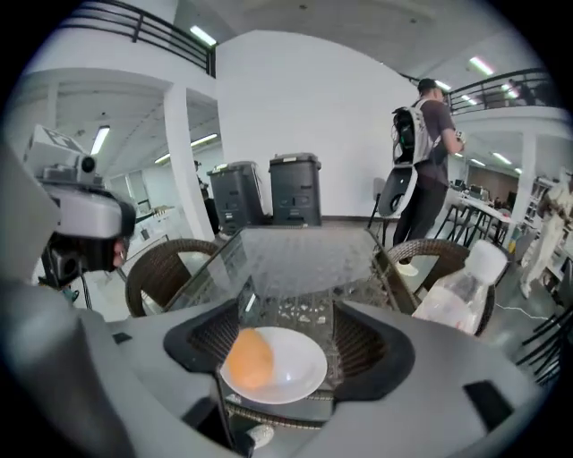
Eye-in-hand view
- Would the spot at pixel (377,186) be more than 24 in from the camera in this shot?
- yes
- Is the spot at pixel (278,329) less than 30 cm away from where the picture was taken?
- yes
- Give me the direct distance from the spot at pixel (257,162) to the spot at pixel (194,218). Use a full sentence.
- The distance separating the spot at pixel (257,162) and the spot at pixel (194,218) is roughly 128.4 cm.
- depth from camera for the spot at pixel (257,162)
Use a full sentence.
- From the lens, the spot at pixel (257,162) is about 201.7 cm away.
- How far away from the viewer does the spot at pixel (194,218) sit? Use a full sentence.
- Relative to the camera, the spot at pixel (194,218) sits at a depth of 161.7 cm.
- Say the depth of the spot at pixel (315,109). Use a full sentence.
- From where the picture was taken, the spot at pixel (315,109) is about 148.9 cm away.
